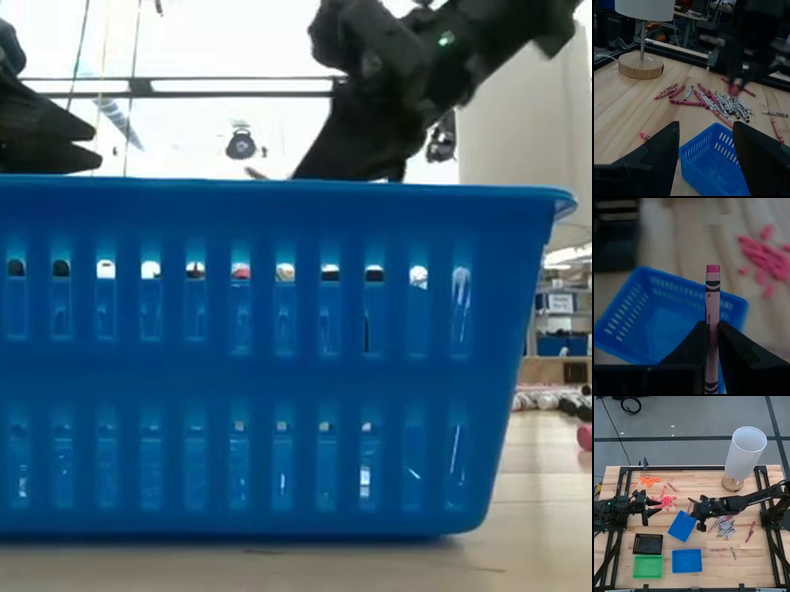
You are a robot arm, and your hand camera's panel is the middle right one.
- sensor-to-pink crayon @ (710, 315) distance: 10.4 centimeters
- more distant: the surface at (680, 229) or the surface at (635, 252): the surface at (680, 229)
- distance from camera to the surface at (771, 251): 31.1 centimeters
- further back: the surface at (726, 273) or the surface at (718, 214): the surface at (718, 214)
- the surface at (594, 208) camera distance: 34.4 centimeters
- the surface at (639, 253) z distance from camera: 32.7 centimeters
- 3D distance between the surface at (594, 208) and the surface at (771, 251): 34.2 centimeters
